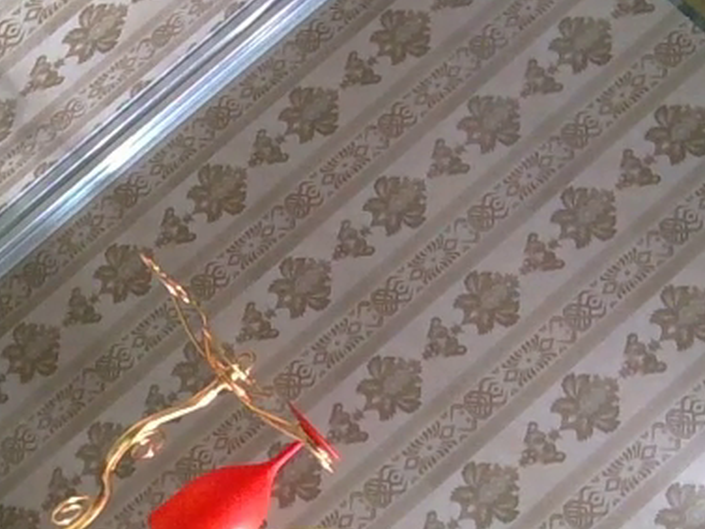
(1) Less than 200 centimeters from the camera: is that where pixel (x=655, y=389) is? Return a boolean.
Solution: True
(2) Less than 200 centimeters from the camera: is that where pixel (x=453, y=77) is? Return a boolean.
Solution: True
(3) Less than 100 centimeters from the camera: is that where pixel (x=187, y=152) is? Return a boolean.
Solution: True
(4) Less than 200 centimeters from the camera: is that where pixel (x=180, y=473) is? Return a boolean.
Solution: True
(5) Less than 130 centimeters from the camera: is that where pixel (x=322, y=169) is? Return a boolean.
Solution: True
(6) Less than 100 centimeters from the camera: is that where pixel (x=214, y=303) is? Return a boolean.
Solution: True
